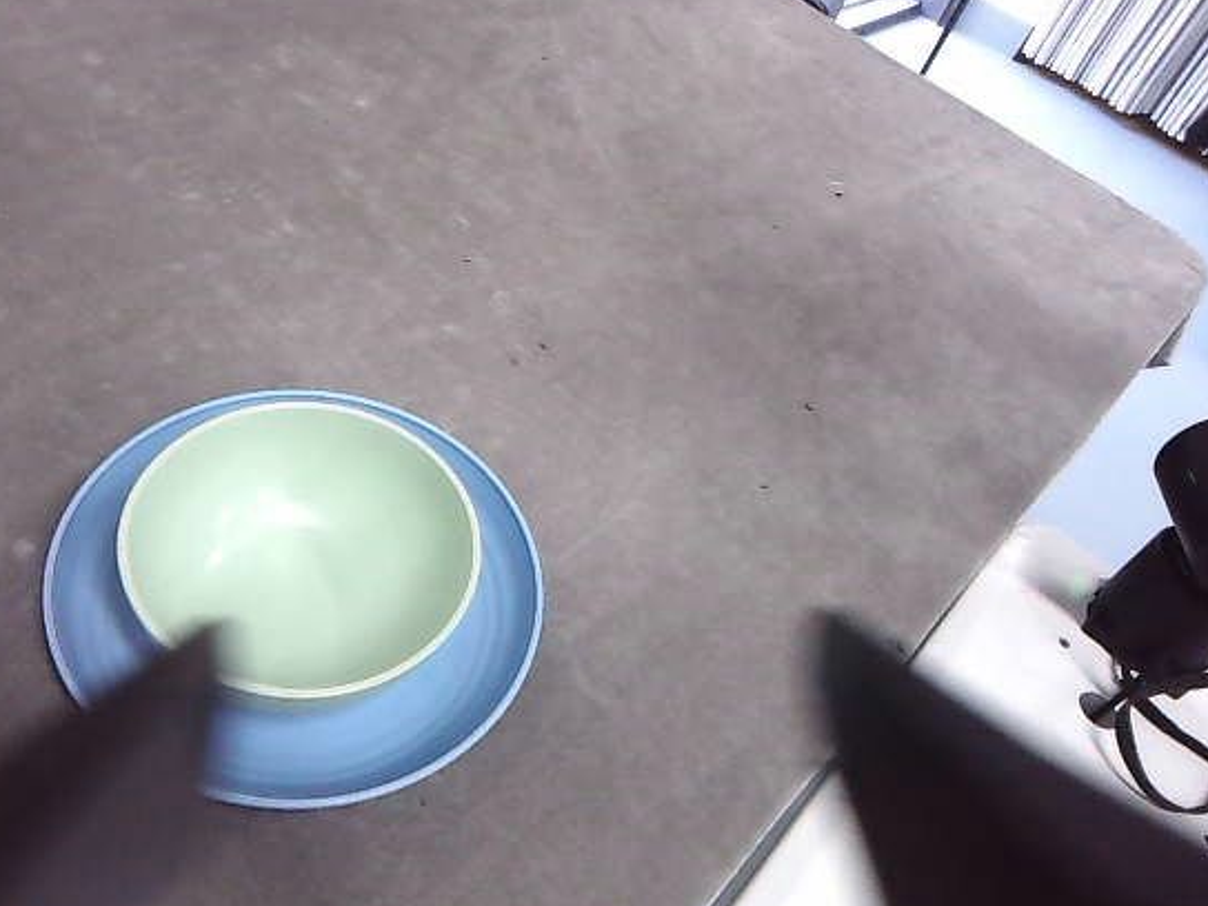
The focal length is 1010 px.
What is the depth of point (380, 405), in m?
0.514
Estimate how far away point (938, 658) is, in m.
0.496
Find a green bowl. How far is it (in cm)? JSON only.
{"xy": [307, 525], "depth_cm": 45.3}
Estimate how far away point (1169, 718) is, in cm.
48.8
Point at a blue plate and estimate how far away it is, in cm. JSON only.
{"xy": [365, 747], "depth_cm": 39.0}
